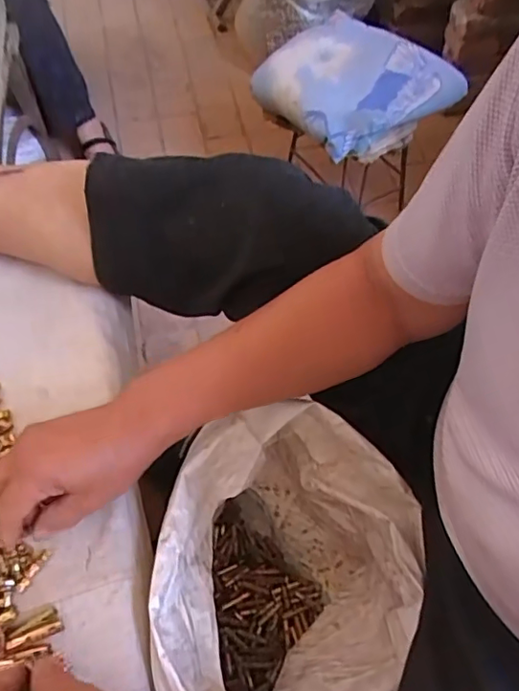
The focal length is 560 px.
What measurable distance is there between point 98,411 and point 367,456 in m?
0.258

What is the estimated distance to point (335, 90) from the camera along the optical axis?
1212 mm

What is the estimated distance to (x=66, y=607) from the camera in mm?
422

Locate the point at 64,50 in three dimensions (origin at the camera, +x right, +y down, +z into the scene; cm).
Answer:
(-44.9, -68.2, 130.9)

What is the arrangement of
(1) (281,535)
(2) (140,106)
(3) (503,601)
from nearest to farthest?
1. (3) (503,601)
2. (1) (281,535)
3. (2) (140,106)

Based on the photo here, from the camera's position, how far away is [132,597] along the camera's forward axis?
427 millimetres

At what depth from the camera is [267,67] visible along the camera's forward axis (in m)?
1.281

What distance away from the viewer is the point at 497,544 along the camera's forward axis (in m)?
0.355

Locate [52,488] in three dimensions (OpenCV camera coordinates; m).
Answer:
(-0.152, 0.106, 0.414)

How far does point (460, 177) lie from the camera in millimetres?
340

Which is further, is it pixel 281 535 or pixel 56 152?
pixel 56 152

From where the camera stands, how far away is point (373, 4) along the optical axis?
1.733 m

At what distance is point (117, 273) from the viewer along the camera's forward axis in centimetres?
53.4

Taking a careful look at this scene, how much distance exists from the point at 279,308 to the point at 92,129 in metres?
1.209

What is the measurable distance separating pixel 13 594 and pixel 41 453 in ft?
0.364

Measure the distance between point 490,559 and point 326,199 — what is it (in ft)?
1.146

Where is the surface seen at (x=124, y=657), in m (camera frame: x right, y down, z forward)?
(-0.098, 0.229, 0.408)

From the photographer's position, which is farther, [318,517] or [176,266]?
[318,517]

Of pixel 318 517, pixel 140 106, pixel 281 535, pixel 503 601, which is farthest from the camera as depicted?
pixel 140 106

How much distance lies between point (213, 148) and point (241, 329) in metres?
1.253

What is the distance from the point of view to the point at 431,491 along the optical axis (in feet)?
1.709

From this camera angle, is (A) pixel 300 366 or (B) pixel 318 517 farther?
(B) pixel 318 517

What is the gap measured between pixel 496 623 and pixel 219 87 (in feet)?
5.114
